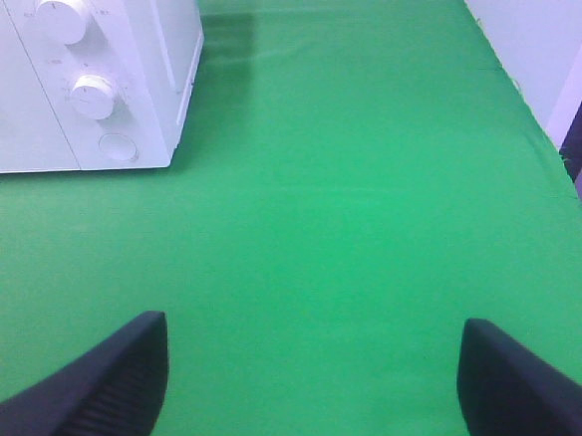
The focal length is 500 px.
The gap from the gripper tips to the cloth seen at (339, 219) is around 364 mm.
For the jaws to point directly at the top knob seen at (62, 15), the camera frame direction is up.
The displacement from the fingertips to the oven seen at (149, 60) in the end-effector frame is 150 mm left, 45 mm up and 391 mm forward.
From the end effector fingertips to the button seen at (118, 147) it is 443 mm.
